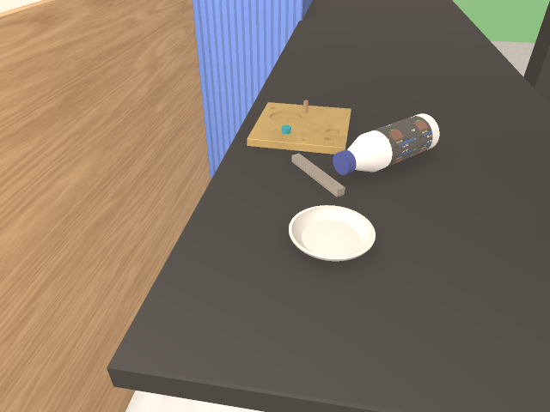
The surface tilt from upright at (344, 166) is 0°.
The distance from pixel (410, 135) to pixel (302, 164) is 14.9 centimeters.
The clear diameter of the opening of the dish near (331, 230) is 8.5 centimeters.
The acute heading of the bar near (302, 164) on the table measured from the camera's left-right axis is 59°.
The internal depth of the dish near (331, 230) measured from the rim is 1.1 centimeters.
